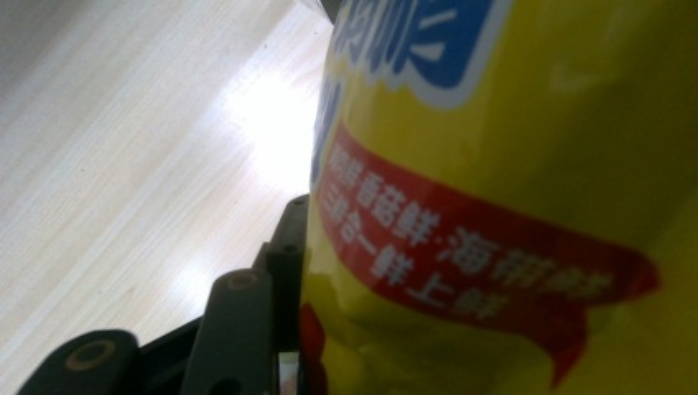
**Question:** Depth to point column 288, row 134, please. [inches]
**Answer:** 12.7 inches

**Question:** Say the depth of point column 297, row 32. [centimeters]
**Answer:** 23.9 centimeters

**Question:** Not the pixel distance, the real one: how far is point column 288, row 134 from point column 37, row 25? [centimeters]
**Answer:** 20.6 centimeters

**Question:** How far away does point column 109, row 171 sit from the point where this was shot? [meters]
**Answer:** 0.191 meters

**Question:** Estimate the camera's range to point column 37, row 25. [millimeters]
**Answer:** 126 millimeters

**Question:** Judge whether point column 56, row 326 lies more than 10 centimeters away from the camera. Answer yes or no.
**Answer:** yes

